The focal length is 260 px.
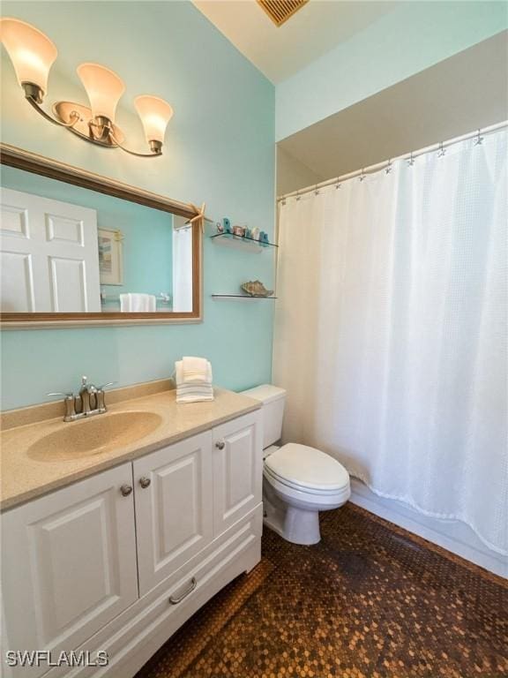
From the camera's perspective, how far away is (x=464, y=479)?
1.31 m

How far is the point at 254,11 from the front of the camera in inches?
53.6

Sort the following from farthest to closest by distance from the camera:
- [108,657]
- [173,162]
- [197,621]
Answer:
[173,162], [197,621], [108,657]

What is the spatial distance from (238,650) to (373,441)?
112 centimetres

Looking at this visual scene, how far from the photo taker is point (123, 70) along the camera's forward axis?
1147 mm

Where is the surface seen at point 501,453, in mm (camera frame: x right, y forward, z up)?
(1128, 1197, -521)

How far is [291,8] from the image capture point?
1332 millimetres

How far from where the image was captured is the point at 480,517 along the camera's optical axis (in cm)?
127

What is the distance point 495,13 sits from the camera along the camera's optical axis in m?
1.10

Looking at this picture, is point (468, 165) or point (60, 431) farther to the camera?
point (468, 165)

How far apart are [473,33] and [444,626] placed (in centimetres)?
254

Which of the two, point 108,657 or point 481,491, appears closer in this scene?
point 108,657

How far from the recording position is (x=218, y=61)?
4.82ft

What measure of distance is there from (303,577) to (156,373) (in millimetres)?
1237

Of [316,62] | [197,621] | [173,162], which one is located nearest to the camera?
[197,621]

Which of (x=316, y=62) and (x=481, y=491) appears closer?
(x=481, y=491)

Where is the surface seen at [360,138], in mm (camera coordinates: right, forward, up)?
(717, 1771, 1354)

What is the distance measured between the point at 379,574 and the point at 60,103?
247cm

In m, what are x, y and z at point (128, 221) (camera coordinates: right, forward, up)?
(-0.58, 1.20, 0.54)

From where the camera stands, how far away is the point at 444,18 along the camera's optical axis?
1.21m

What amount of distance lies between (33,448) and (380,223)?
185 cm

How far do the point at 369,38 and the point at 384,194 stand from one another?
0.83 m

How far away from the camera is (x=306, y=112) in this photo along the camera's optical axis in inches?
65.6
